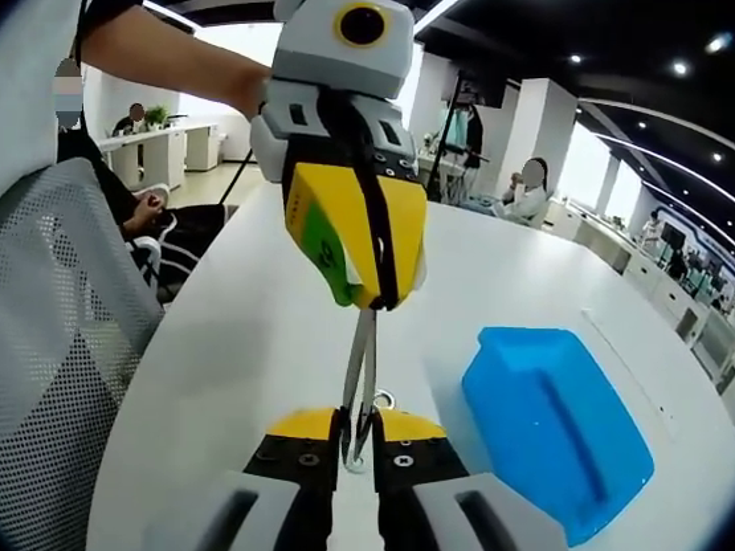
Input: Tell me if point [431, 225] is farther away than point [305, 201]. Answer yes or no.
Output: yes
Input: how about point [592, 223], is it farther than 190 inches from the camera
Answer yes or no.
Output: no
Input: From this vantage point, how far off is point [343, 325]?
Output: approximately 9.5 inches
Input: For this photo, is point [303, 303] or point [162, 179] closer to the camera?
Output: point [303, 303]
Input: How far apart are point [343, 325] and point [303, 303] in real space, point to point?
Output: approximately 1.7 inches
